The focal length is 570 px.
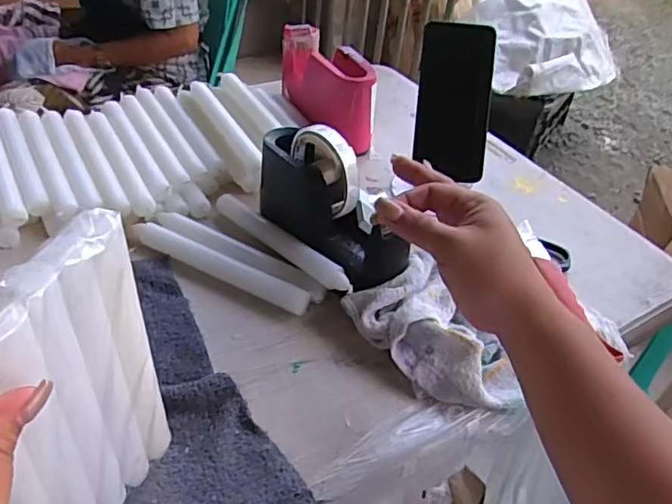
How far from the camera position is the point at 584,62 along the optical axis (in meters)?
2.111

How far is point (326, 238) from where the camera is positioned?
537mm

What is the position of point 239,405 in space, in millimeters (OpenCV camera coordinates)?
(-72, 115, 429)

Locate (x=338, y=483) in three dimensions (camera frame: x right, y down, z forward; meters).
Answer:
(0.002, 0.161, 0.398)

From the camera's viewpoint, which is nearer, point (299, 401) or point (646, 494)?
point (646, 494)

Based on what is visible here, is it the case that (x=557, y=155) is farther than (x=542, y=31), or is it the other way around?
(x=557, y=155)

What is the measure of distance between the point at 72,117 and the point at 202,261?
267 mm

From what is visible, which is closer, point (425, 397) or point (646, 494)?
point (646, 494)

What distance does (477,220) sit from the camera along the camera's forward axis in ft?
1.153

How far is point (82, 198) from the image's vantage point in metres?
0.559

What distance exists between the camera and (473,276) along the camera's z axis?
1.144ft

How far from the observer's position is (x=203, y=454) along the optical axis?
0.401 metres

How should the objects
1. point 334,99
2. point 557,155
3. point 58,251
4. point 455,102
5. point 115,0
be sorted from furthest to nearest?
point 557,155 → point 115,0 → point 334,99 → point 455,102 → point 58,251

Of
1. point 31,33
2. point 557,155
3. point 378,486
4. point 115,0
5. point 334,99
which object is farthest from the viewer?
point 557,155

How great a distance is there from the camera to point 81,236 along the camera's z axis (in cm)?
26.3

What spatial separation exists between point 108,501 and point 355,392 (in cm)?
19.4

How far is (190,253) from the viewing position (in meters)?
0.557

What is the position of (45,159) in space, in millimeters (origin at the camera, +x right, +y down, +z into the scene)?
(-302, -96, 598)

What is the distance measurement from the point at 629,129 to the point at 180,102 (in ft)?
7.924

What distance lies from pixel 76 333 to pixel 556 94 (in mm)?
2103

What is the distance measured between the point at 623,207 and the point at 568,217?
157.5 centimetres

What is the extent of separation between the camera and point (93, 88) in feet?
3.768

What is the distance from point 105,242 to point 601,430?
0.290m
